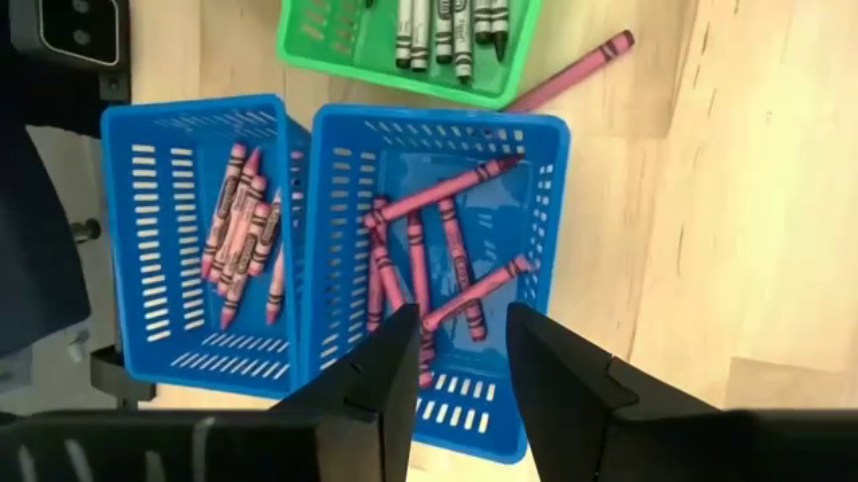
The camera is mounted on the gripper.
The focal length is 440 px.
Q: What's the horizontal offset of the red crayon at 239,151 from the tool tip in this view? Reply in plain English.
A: Centering the tool tip on the red crayon at 239,151 calls for a sideways translation of 123 millimetres to the left.
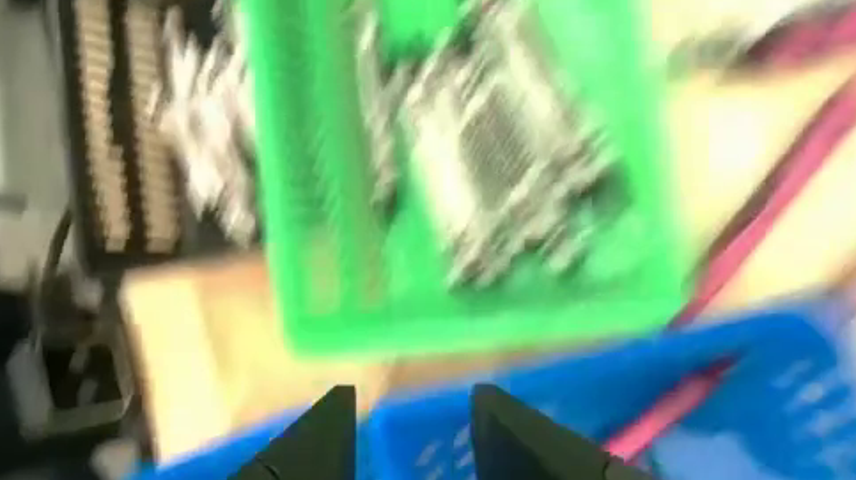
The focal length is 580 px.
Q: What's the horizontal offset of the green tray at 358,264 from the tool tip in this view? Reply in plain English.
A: Centering the tool tip on the green tray at 358,264 calls for a sideways translation of 12 millimetres to the left.
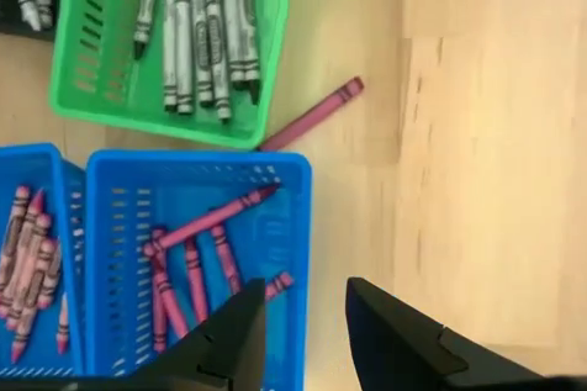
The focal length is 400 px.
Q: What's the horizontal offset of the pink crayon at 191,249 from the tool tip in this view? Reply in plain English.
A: Centering the tool tip on the pink crayon at 191,249 calls for a sideways translation of 59 millimetres to the left.
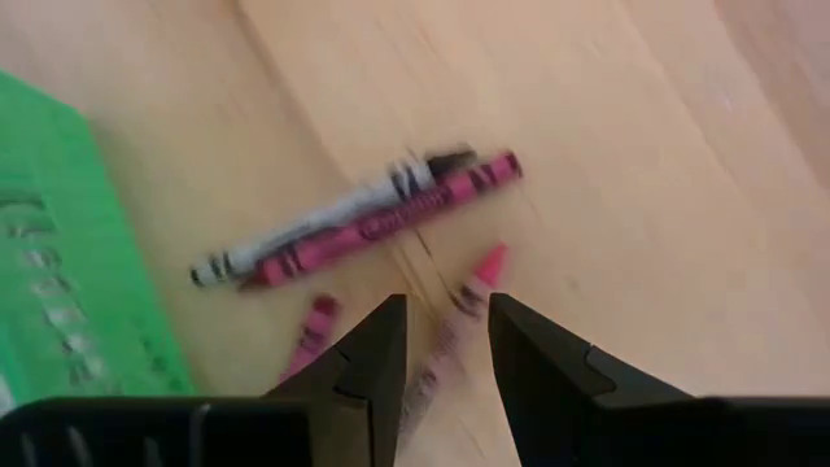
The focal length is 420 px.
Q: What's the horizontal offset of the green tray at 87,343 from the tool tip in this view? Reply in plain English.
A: Centering the tool tip on the green tray at 87,343 calls for a sideways translation of 87 millimetres to the left.
